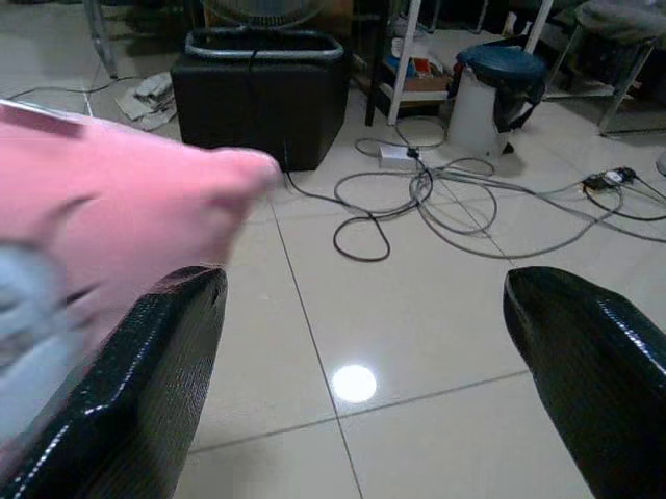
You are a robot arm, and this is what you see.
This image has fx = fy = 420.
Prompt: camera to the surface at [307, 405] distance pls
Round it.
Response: I'd say 72 centimeters.

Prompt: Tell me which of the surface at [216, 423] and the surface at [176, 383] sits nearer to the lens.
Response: The surface at [176, 383] sits closer.

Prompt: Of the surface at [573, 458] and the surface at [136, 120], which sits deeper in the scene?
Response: My answer is the surface at [136, 120].

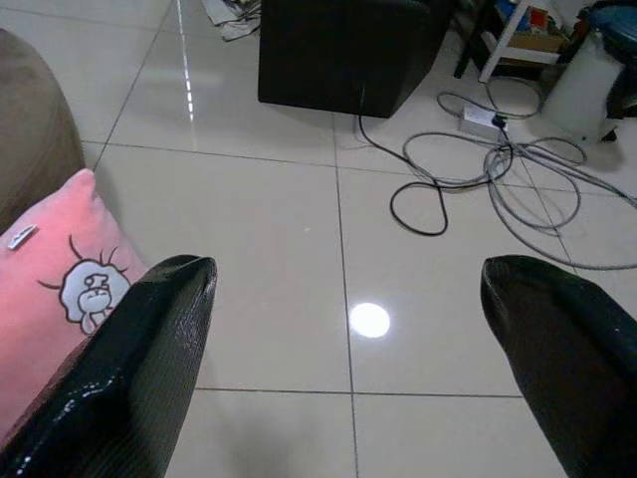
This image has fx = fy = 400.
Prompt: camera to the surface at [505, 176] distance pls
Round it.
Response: I'd say 104 centimeters.

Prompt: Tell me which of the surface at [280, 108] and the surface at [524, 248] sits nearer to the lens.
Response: The surface at [524, 248] sits closer.

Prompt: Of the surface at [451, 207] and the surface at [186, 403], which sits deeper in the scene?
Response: My answer is the surface at [451, 207].

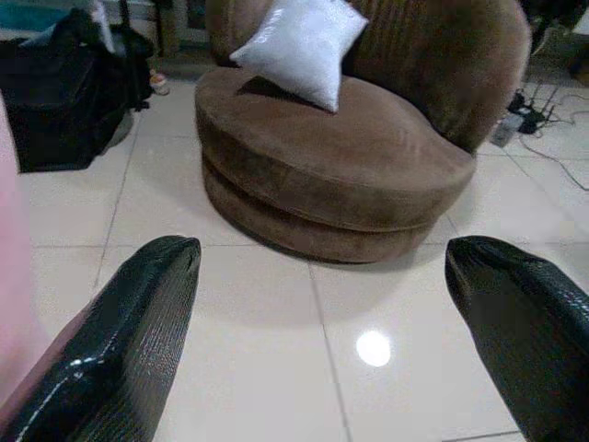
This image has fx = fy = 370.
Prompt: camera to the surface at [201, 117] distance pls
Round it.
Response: I'd say 92 centimeters.

